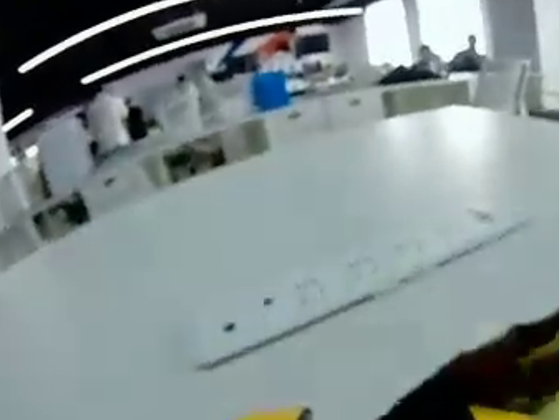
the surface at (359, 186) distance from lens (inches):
16.6
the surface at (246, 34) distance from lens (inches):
243.5
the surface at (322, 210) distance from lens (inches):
15.0
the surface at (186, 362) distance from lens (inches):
8.3
